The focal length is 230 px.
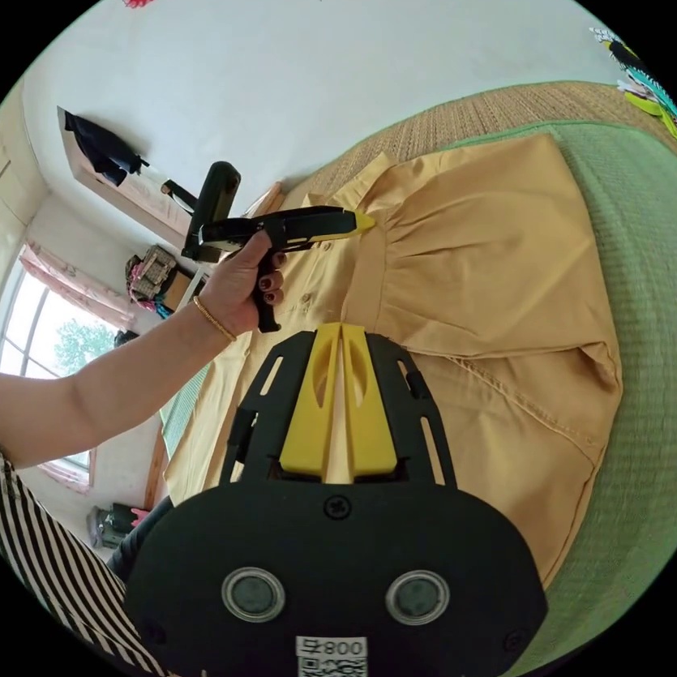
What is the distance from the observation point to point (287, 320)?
0.370 m

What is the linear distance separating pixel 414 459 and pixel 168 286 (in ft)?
9.752

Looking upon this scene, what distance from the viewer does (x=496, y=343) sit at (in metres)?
0.136

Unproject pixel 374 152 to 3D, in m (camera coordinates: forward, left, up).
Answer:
(0.471, -0.094, 0.489)

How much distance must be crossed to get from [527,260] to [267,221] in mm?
226

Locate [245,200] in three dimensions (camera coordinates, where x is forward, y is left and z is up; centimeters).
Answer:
(102.8, 50.6, 73.9)

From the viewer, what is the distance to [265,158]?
0.740 meters

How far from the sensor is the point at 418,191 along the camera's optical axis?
0.256m

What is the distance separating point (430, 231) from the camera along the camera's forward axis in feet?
0.750

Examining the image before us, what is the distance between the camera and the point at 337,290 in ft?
0.995

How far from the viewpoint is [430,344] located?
17.4cm

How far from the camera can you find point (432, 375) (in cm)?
17.4

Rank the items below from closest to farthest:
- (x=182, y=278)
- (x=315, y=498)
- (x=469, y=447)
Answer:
(x=315, y=498) < (x=469, y=447) < (x=182, y=278)

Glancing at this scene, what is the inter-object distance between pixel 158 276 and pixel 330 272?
2642 mm

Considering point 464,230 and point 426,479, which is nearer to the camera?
point 426,479

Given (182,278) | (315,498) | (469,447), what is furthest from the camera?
(182,278)

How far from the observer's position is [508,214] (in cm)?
17.1

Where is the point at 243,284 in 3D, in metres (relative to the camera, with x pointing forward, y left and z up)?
(0.194, 0.087, 0.049)

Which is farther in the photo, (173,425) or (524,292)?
(173,425)

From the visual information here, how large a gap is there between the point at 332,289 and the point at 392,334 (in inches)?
5.20

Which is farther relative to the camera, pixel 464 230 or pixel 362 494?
pixel 464 230

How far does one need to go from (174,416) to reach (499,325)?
875mm

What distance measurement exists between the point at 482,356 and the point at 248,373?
366 millimetres
